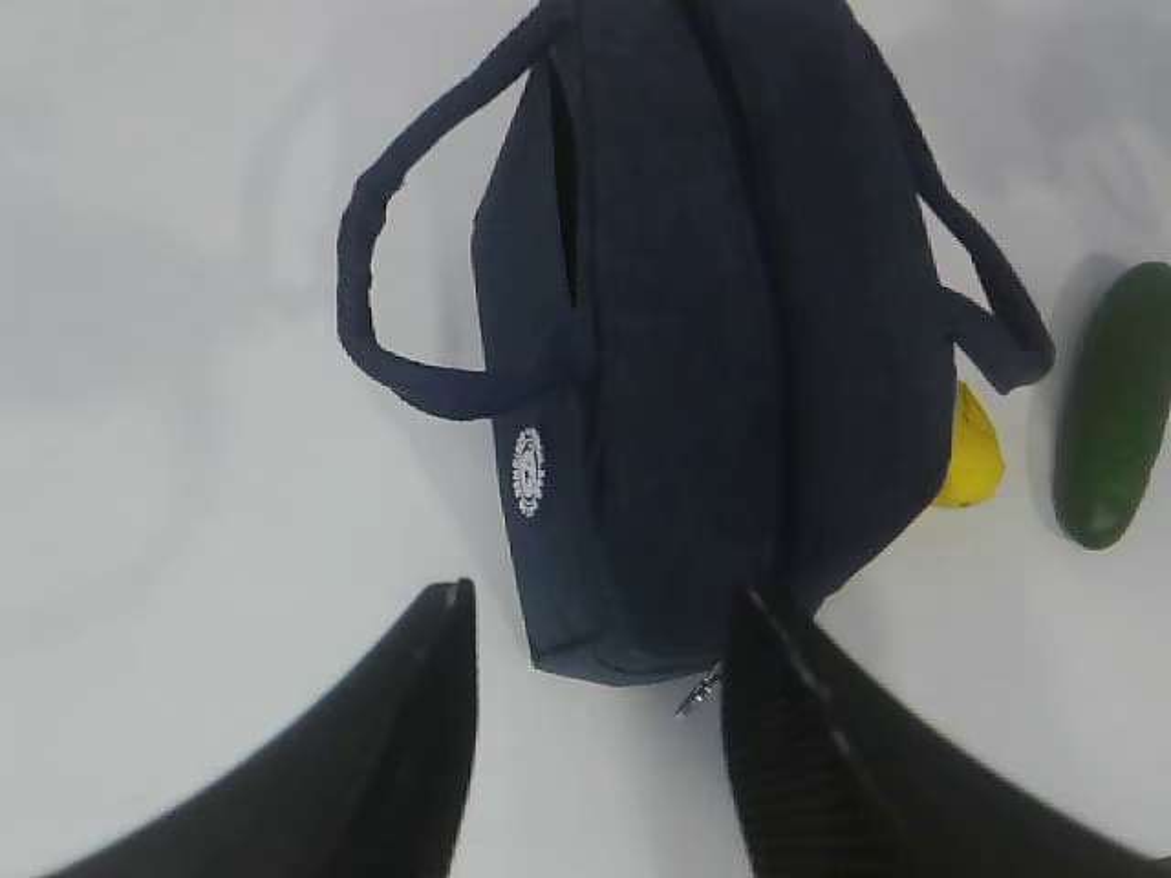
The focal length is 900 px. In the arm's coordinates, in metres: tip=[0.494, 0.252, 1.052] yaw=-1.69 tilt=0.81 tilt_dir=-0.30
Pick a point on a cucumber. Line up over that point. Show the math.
Cucumber: pixel (1118, 403)
Going straight down, the gripper lands at: (471, 772)
Offset right in the image ≈ 0.303 m
Offset up in the image ≈ 0.171 m
Image right, in the arm's axes = (cos(yaw), sin(yaw)) = (cos(-1.69), sin(-1.69)) = (-0.119, -0.993)
Image up, in the arm's axes = (-sin(yaw), cos(yaw)) = (0.993, -0.119)
Move = offset right × image right + offset up × image up = 0.303 × (-0.119, -0.993) + 0.171 × (0.993, -0.119) = (0.134, -0.321) m
New position = tip + move = (0.494, 0.252) + (0.134, -0.321) = (0.628, -0.069) m
Length of the move = √(0.134² + (-0.321)²) = 0.348 m
Already lined up (within 0.02 m)? 0.348 ≥ 0.02, so no
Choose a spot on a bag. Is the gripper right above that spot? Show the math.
Bag: pixel (712, 330)
Going straight down, the gripper lands at: (471, 772)
Offset right in the image ≈ 0.044 m
Offset up in the image ≈ 0.098 m
Image right, in the arm's axes = (cos(yaw), sin(yaw)) = (cos(-1.69), sin(-1.69)) = (-0.119, -0.993)
Image up, in the arm's axes = (-sin(yaw), cos(yaw)) = (0.993, -0.119)
Move = offset right × image right + offset up × image up = 0.044 × (-0.119, -0.993) + 0.098 × (0.993, -0.119) = (0.092, -0.055) m
New position = tip + move = (0.494, 0.252) + (0.092, -0.055) = (0.586, 0.197) m
Length of the move = √(0.092² + (-0.055)²) = 0.107 m
Lined up (within 0.02 m)? 0.107 ≥ 0.02, so no
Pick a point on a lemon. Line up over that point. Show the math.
Lemon: pixel (972, 458)
Going straight down, the gripper lands at: (471, 772)
Offset right in the image ≈ 0.213 m
Offset up in the image ≈ 0.132 m
Image right, in the arm's axes = (cos(yaw), sin(yaw)) = (cos(-1.69), sin(-1.69)) = (-0.119, -0.993)
Image up, in the arm's axes = (-sin(yaw), cos(yaw)) = (0.993, -0.119)
Move = offset right × image right + offset up × image up = 0.213 × (-0.119, -0.993) + 0.132 × (0.993, -0.119) = (0.106, -0.227) m
New position = tip + move = (0.494, 0.252) + (0.106, -0.227) = (0.600, 0.025) m
Length of the move = √(0.106² + (-0.227)²) = 0.251 m
Already lined up (within 0.02 m)? 0.251 ≥ 0.02, so no
